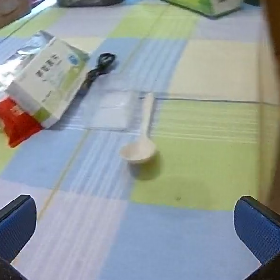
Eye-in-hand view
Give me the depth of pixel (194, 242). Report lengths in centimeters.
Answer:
28.4 centimeters
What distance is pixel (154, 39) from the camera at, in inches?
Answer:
23.3 inches
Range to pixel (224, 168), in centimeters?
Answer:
34.7 centimeters
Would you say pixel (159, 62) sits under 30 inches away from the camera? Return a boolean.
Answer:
true
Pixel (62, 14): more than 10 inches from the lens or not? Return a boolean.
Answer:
true
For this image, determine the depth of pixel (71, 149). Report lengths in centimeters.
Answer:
39.1 centimeters
